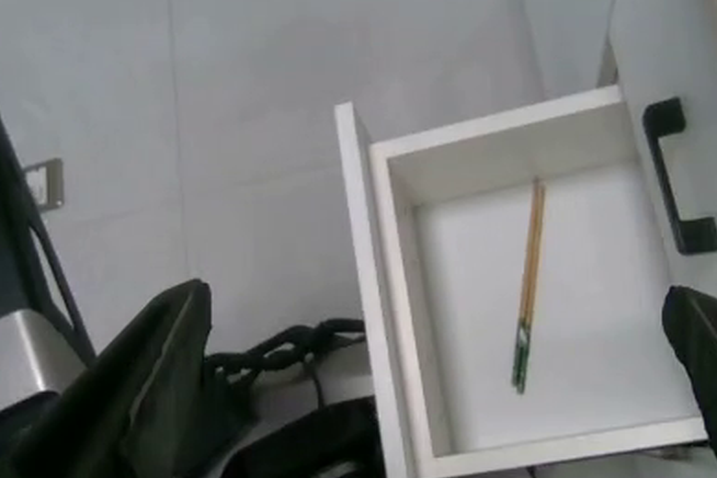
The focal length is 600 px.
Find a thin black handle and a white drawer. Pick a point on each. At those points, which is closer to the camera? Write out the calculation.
Thin black handle: at (695, 232), depth ≈ 37.8 cm
White drawer: at (438, 181), depth ≈ 66.5 cm
Compare the depths: 37.8 < 66.5
Closer: thin black handle
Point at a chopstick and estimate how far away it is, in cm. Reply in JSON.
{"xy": [539, 188], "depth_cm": 69.3}
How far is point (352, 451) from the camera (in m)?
0.898
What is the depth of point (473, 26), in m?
1.143
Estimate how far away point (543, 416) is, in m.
0.656
